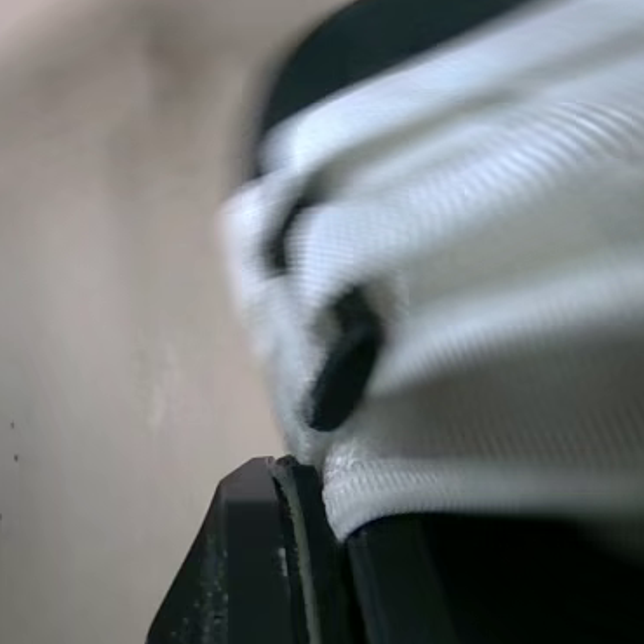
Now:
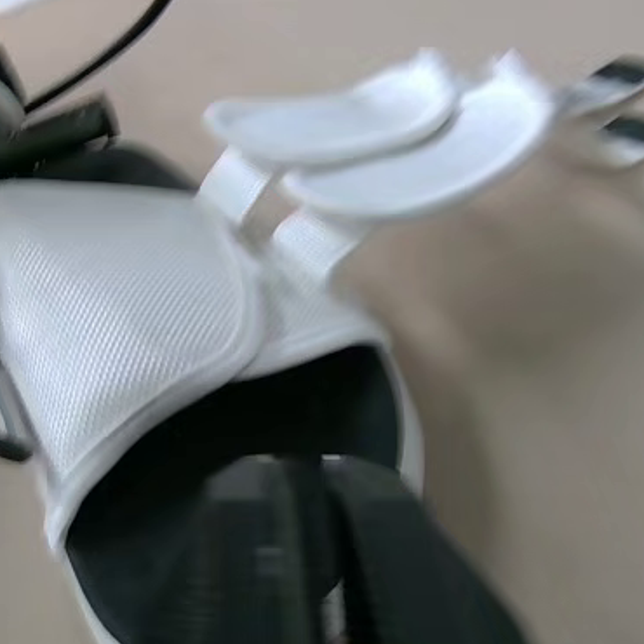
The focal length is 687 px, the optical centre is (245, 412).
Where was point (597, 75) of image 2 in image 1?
out of view
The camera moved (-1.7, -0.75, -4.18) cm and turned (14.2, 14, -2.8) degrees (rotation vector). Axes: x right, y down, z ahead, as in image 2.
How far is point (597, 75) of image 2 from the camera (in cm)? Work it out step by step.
In image 1: out of view, so can't triangulate
Depth by eye ≈ 28.5 cm
